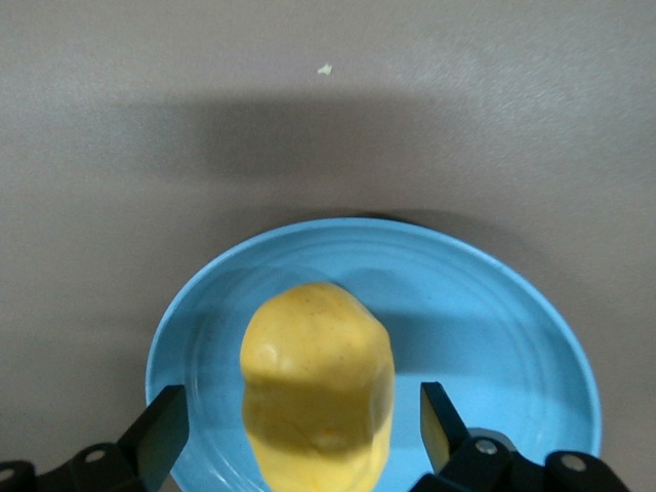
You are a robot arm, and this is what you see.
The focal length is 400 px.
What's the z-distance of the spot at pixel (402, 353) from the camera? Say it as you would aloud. eighteen centimetres
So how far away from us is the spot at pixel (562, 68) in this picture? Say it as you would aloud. fifteen centimetres
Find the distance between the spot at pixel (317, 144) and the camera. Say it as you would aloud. seventeen centimetres
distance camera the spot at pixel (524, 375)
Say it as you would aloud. seventeen centimetres
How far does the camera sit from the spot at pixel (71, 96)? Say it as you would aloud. eighteen centimetres
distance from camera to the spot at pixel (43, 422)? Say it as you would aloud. twenty-four centimetres
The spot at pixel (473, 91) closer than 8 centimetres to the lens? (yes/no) no
